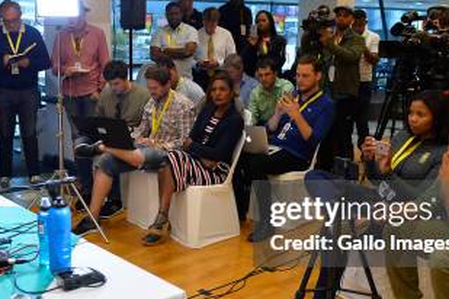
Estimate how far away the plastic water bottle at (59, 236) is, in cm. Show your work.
Edge pixels: (58, 196), (61, 274)
Actual size ~ 23.7 cm
Size in the image = sqrt((61 - 58)**2 + (274 - 196)**2) = 78 px
Focal length ~ 590 px
Distance from the camera = focal length * actual size / size in the image = 590 * 23.7 / 78 = 179.3 cm
